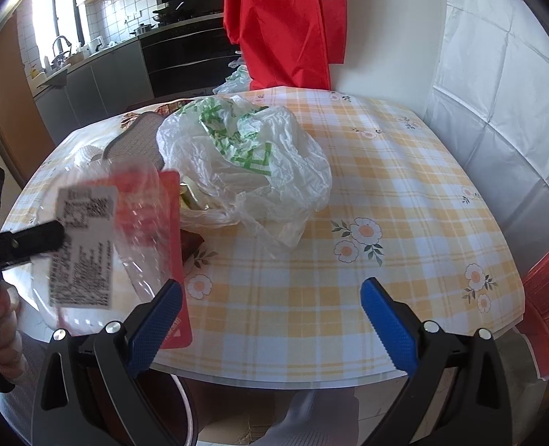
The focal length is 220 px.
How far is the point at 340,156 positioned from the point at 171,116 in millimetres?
248

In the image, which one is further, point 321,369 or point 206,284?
point 206,284

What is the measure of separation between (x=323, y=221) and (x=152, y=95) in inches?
88.78

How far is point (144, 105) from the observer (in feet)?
5.573

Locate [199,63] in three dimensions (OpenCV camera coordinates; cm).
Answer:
(-65.4, -138.9, 148.0)

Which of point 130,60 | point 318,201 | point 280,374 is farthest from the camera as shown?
point 130,60

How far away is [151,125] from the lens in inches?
11.06

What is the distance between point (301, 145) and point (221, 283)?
15.9cm

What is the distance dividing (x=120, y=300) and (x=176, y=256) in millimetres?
114

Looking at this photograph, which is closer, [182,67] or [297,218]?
[297,218]

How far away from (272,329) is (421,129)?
1.701 feet

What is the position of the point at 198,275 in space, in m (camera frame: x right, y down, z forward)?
(-0.078, 0.054, 0.214)

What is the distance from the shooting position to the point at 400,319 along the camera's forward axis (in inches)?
2.85

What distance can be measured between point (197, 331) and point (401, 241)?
24.0cm

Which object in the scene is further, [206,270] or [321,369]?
[206,270]

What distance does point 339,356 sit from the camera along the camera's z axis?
16.4cm

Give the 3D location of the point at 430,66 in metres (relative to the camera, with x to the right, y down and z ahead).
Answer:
(0.438, -0.434, 0.381)

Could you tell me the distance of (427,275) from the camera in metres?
0.202

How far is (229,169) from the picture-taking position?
21.4 centimetres

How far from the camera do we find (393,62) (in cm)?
40.4

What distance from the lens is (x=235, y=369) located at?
159 millimetres

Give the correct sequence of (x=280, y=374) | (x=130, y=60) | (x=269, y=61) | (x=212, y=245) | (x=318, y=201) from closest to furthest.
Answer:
(x=280, y=374) → (x=318, y=201) → (x=212, y=245) → (x=269, y=61) → (x=130, y=60)

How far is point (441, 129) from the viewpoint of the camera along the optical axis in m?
0.477
